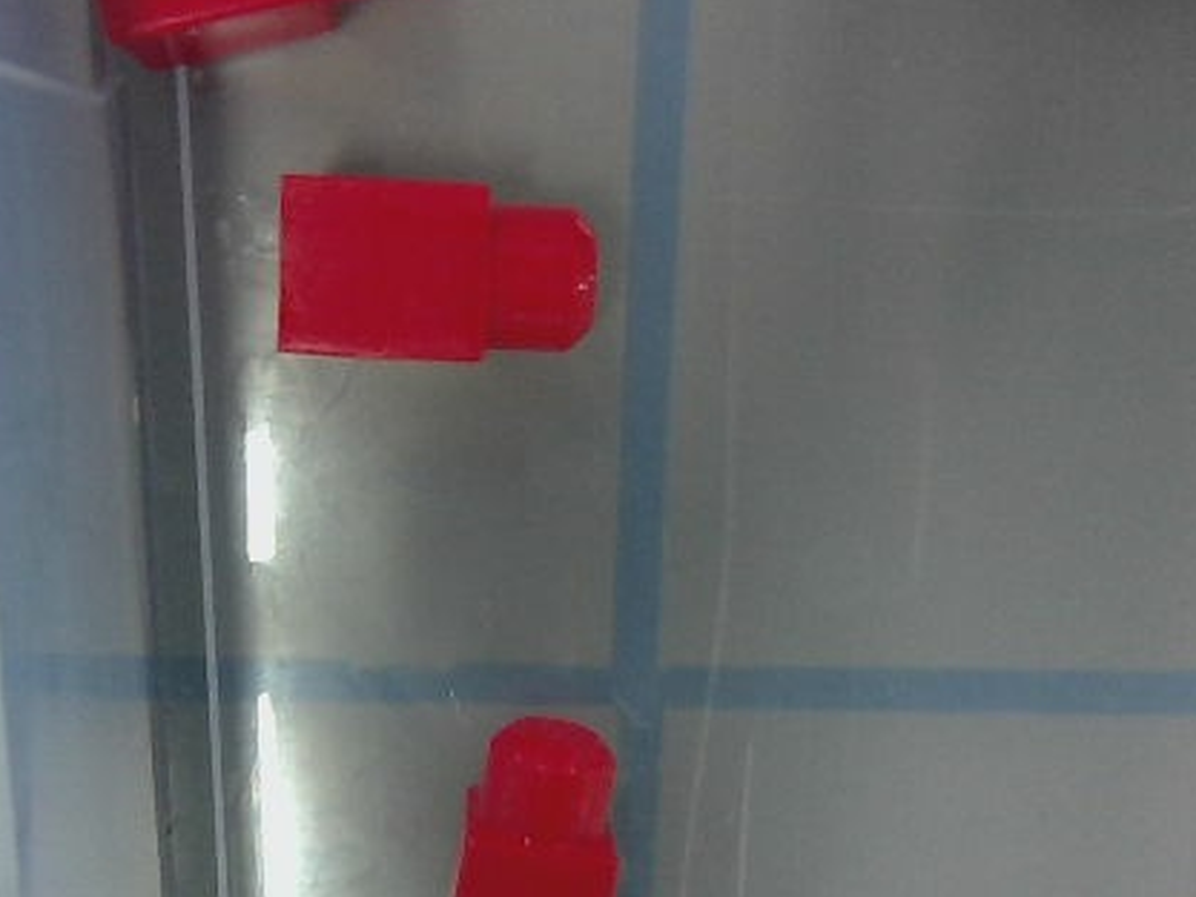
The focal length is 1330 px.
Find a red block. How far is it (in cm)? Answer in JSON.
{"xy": [537, 869], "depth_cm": 25.7}
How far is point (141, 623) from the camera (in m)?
0.28
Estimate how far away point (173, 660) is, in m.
0.29
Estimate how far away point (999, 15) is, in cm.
25.4
